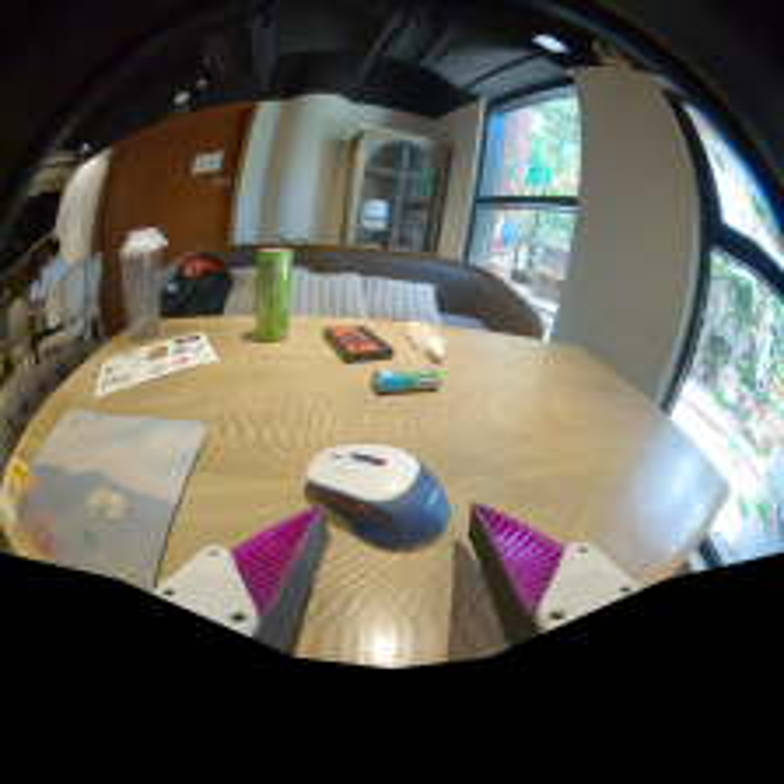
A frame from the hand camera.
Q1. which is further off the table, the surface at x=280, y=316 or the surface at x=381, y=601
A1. It's the surface at x=280, y=316.

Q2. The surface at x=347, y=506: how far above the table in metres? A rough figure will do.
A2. It's 0.02m up.

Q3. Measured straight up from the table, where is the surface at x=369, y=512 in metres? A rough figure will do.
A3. Its height is 0.02m.

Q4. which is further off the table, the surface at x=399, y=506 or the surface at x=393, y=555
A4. The surface at x=399, y=506 is higher.

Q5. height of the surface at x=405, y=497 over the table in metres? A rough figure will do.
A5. Its height is 0.03m.

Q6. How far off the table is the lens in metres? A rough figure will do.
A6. It's 0.18m up.

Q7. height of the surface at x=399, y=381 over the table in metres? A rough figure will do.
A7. Its height is 0.02m.

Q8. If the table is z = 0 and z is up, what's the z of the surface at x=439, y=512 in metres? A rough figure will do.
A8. It's 0.02m up.

